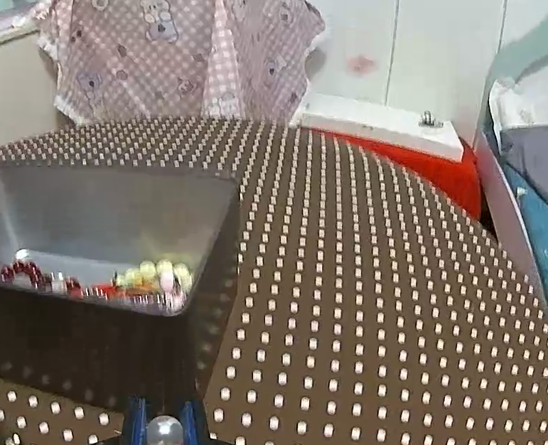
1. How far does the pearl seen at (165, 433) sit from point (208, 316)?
Roughly 0.055 metres.
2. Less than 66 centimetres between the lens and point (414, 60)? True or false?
false
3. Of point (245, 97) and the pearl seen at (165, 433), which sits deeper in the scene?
Probably point (245, 97).
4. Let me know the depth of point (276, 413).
It's about 0.174 metres away.
